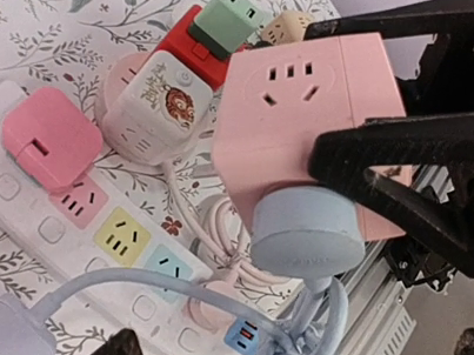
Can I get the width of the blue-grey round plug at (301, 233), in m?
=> 0.032 m wide.
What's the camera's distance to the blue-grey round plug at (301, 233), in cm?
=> Approximately 10.9 cm.
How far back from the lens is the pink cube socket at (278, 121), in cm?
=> About 11.9 cm from the camera.
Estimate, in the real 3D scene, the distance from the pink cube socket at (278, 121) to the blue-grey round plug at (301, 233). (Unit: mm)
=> Around 34 mm.
